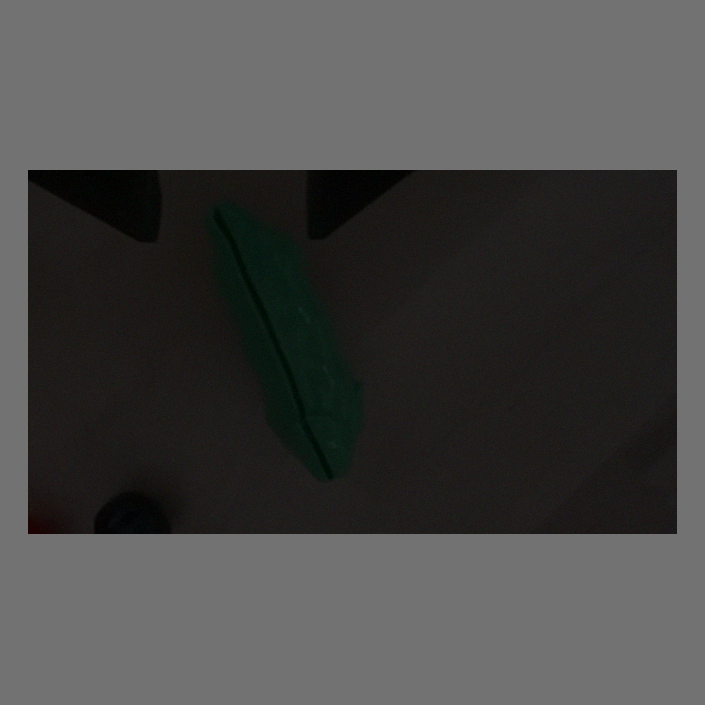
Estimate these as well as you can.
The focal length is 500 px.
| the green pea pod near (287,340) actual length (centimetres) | 9 |
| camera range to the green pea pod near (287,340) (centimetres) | 15 |
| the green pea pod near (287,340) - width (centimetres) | 3 |
